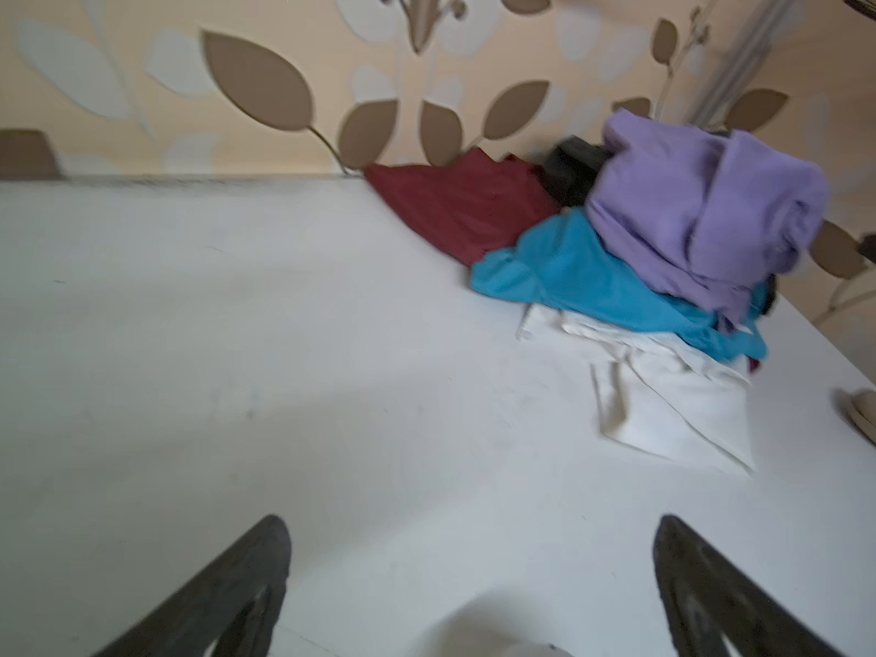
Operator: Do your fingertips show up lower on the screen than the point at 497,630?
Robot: no
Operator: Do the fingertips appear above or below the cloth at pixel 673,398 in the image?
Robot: below
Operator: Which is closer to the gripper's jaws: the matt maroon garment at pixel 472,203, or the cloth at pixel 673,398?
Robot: the cloth
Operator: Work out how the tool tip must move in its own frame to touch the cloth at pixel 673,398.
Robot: right: 214 mm, down: 150 mm, forward: 250 mm
